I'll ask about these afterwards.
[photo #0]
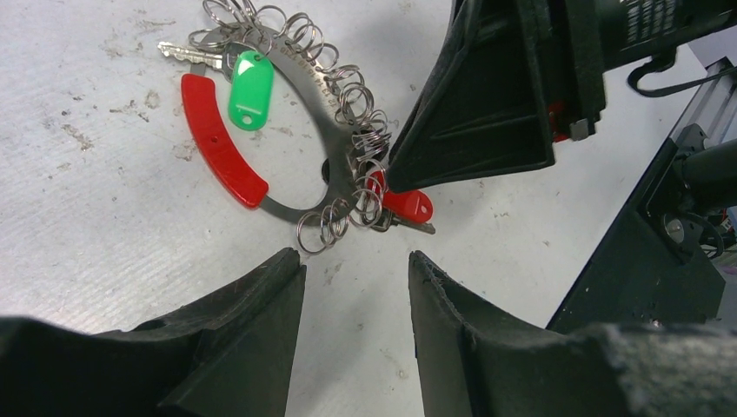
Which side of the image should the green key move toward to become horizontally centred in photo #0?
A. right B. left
A
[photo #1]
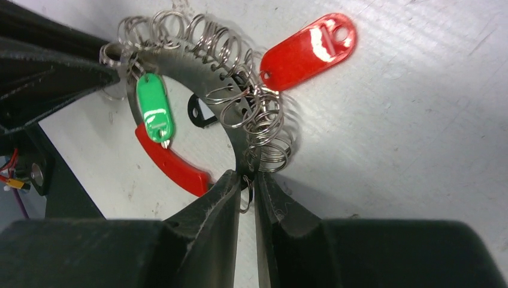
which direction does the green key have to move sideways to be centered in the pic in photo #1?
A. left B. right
B
